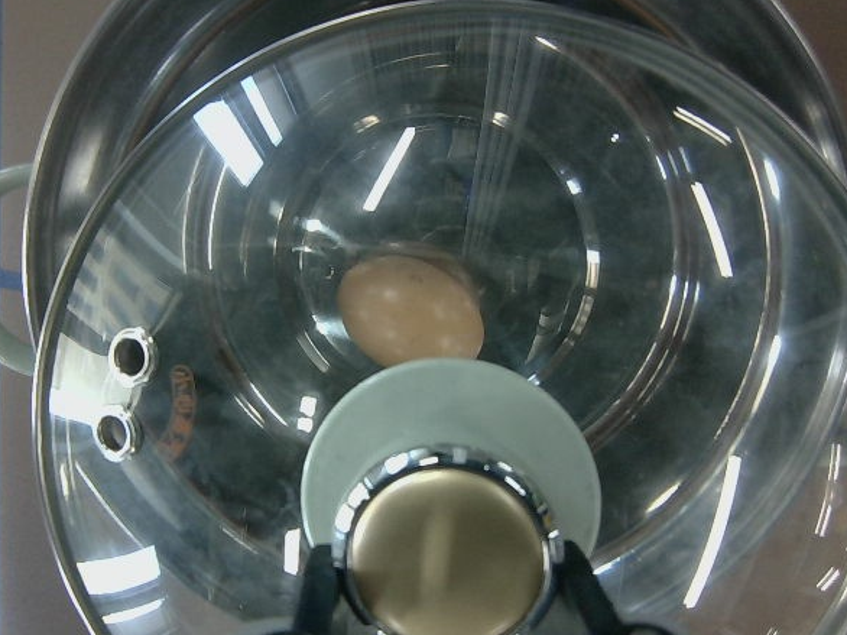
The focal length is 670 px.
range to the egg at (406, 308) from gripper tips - 11.9cm
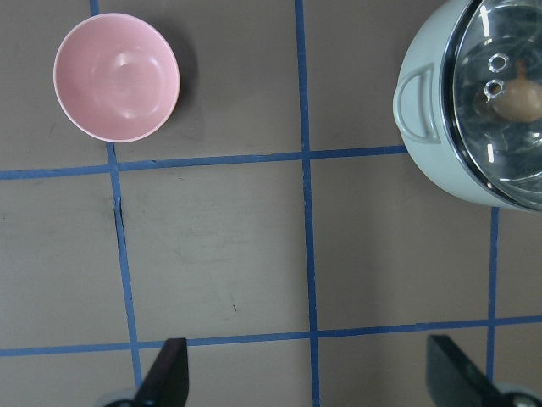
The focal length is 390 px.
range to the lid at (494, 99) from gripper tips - 39.9cm
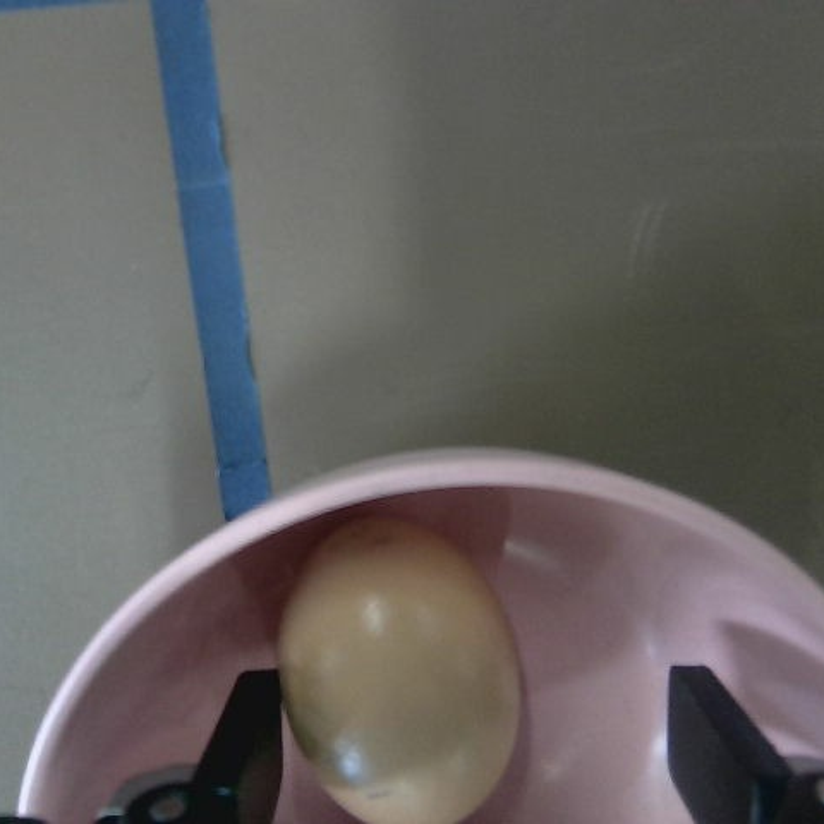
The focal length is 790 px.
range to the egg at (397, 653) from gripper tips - 4.0cm
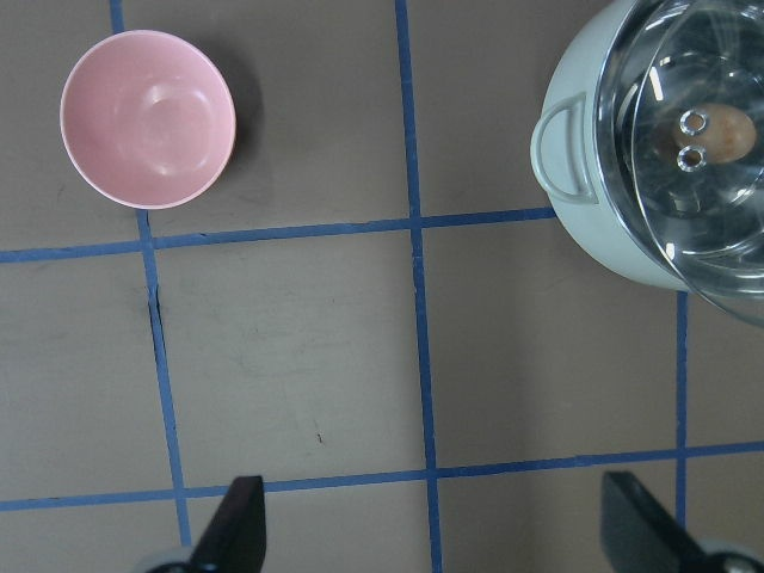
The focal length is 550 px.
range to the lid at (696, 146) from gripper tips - 39.3cm
